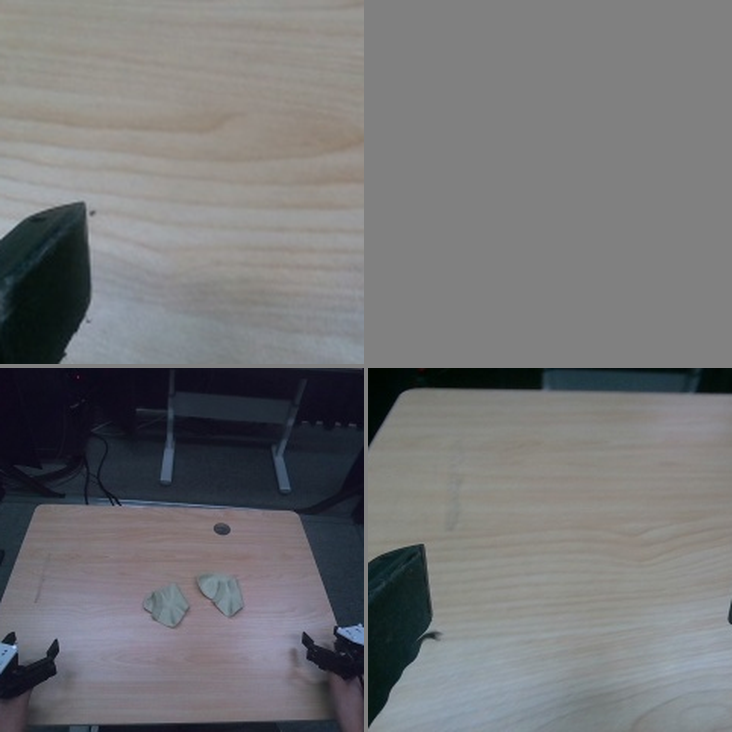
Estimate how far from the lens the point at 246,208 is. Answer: From where the picture was taken, the point at 246,208 is about 153 millimetres away.
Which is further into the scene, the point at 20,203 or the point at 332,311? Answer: Of the point at 20,203 and the point at 332,311, the one sitting further away is the point at 20,203.
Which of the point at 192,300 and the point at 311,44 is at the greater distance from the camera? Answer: Depth comparison of the point at 192,300 and the point at 311,44: the farther is the point at 311,44.
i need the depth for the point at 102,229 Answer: In this image, the depth of the point at 102,229 is roughly 149 millimetres.
